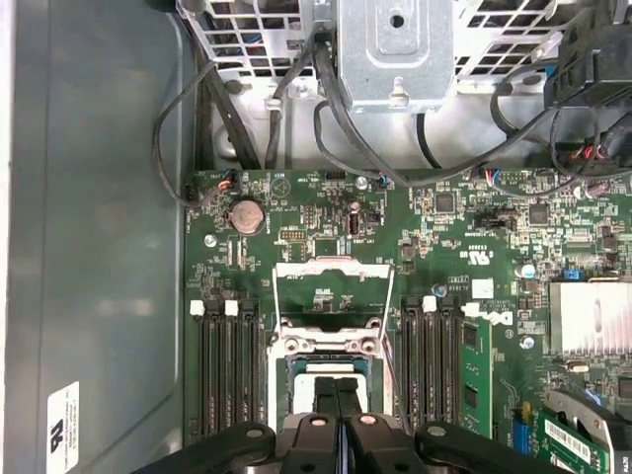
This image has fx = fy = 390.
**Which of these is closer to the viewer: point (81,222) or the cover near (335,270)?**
point (81,222)

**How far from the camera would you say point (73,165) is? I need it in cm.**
approximately 14.1 centimeters

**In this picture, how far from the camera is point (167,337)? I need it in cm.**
approximately 22.5 centimeters

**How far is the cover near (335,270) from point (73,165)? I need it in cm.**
approximately 15.0 centimeters

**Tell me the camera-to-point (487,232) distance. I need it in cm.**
approximately 24.2 centimeters

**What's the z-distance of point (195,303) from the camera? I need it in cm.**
approximately 22.6 centimeters

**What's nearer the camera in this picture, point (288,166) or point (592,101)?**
point (592,101)

